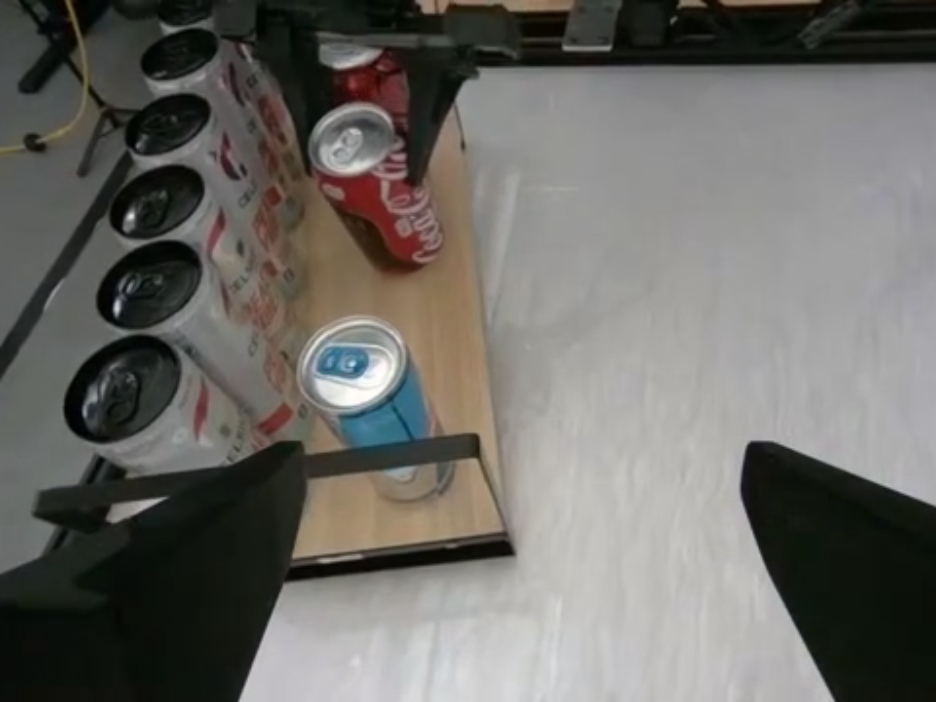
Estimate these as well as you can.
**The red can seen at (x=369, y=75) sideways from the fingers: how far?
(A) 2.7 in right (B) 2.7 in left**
B

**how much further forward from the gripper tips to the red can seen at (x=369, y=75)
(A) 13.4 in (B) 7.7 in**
A

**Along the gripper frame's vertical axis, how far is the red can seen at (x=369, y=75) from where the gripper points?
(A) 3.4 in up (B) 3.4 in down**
A

